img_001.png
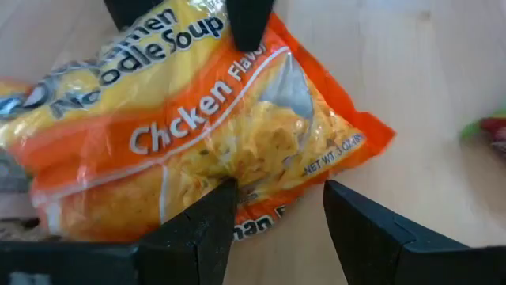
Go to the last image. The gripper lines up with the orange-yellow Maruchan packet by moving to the left.
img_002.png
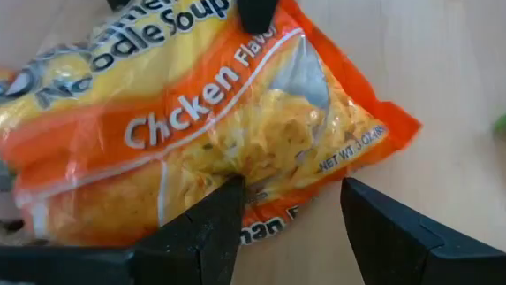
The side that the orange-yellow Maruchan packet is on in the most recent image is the left.
